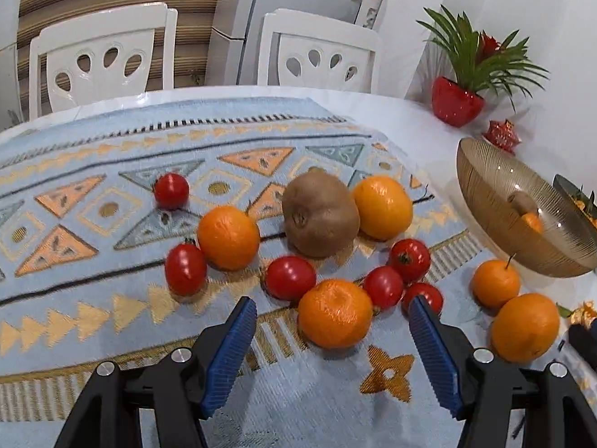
Is the width of the dimpled mandarin larger than 8.6cm?
A. No B. Yes
A. No
Horizontally speaking, does the patterned cloth at (x=104, y=267) need to move left or right to be in the middle of the image?
A. right B. left
A. right
In the picture, would the dimpled mandarin be moved right or left to get to the patterned cloth at (x=104, y=267)?
A. right B. left
B. left
